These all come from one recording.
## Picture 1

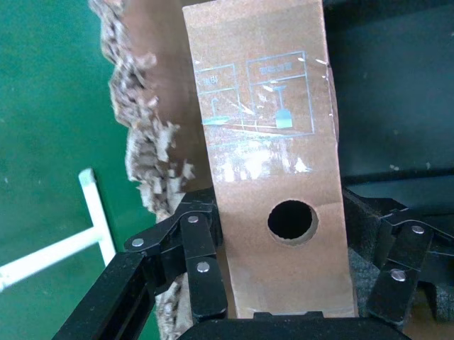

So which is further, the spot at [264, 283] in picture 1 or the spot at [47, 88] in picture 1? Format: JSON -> {"estimate": "spot at [47, 88] in picture 1"}
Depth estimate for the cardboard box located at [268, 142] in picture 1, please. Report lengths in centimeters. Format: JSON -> {"estimate_cm": 12.8}
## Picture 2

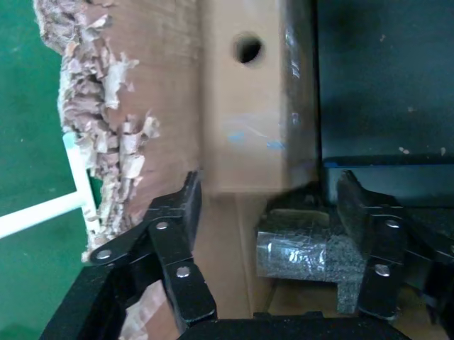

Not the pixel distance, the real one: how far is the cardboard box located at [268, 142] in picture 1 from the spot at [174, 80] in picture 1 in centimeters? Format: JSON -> {"estimate_cm": 6.8}
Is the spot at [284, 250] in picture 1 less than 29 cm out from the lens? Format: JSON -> {"estimate": true}
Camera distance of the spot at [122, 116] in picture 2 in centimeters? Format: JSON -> {"estimate_cm": 11.9}
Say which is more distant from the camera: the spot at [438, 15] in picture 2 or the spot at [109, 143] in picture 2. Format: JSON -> {"estimate": "spot at [438, 15] in picture 2"}
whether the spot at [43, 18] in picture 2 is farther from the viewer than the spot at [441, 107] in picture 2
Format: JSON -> {"estimate": false}
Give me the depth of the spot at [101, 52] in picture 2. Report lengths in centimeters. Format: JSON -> {"estimate_cm": 11.0}
